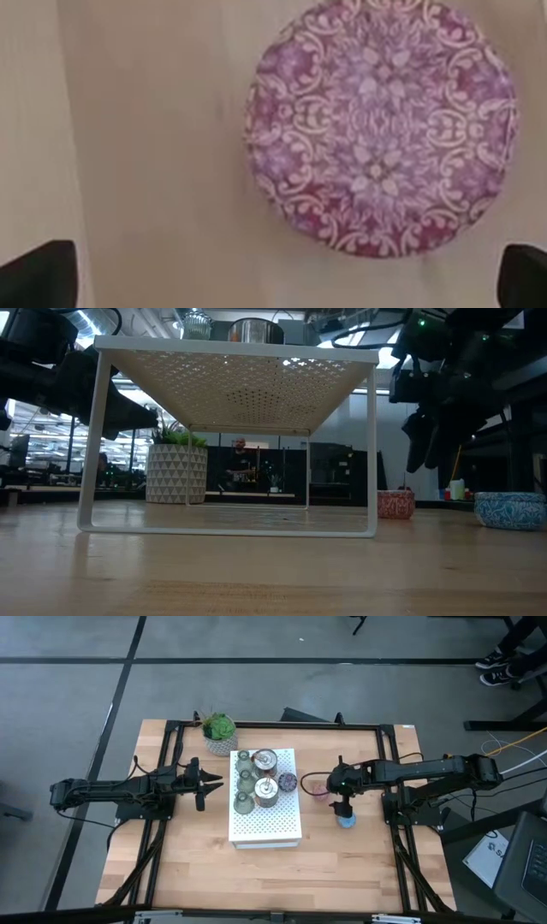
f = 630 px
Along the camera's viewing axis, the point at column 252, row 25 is 18.8 cm out.
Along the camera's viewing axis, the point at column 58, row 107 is 18.2 cm out.
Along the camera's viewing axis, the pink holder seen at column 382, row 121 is 14.6 cm out.
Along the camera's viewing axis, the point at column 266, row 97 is 15.0 cm out.
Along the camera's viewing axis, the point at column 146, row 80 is 18.5 cm out.
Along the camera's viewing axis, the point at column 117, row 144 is 18.2 cm out.
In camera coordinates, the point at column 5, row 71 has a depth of 18.2 cm.
